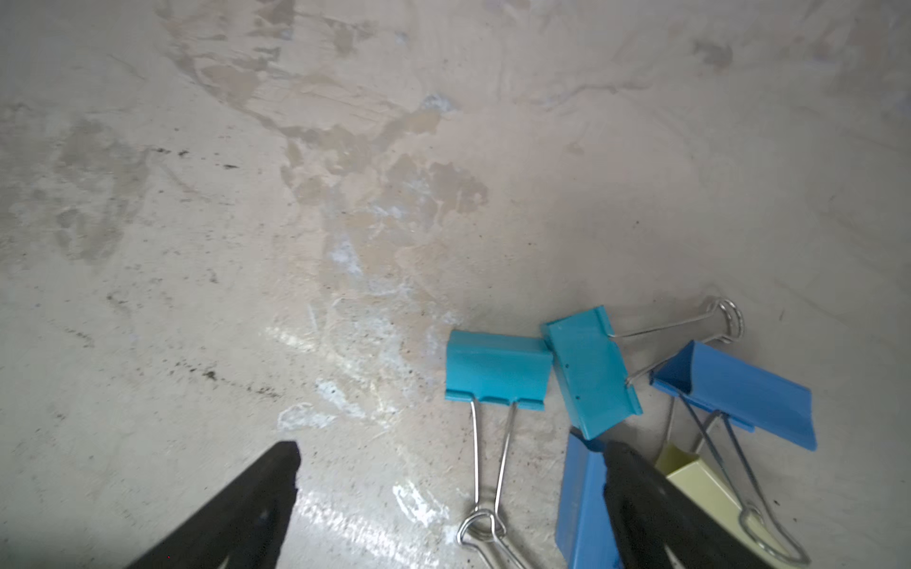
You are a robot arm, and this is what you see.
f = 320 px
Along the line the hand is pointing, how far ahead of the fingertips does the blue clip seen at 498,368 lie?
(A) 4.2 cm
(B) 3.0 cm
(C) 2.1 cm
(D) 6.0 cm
(D)
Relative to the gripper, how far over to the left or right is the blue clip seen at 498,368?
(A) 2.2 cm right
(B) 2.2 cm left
(A)
